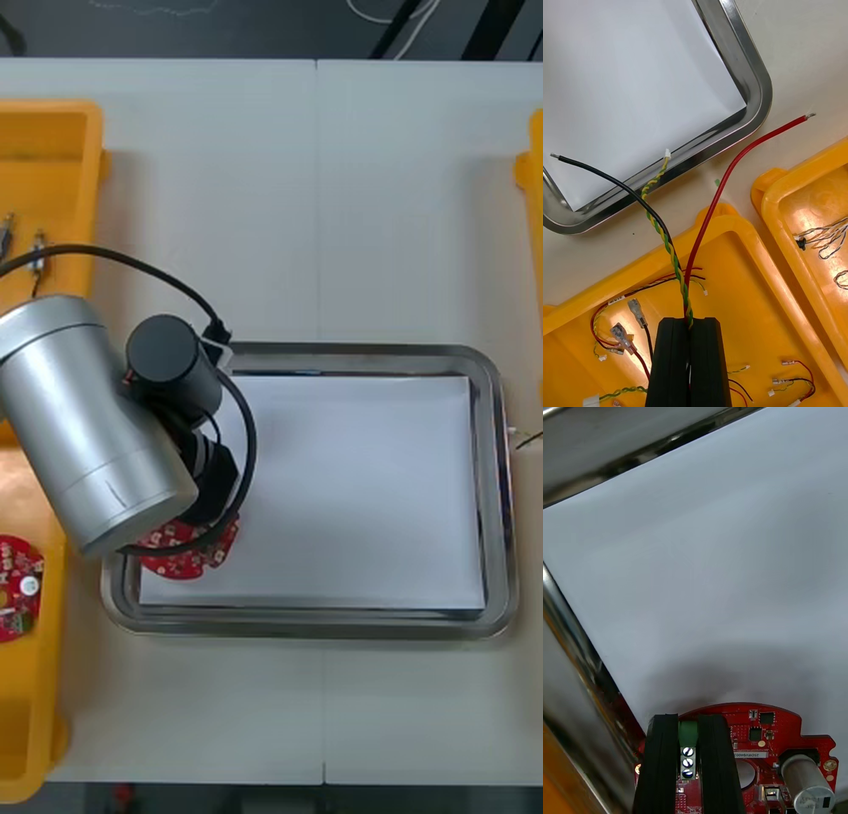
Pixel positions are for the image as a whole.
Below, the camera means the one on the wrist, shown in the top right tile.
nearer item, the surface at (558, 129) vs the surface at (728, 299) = surface at (558, 129)
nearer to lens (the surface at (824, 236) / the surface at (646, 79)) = surface at (646, 79)
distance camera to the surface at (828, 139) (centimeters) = 26.1
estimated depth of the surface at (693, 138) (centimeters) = 25.5
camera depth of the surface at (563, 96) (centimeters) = 24.6
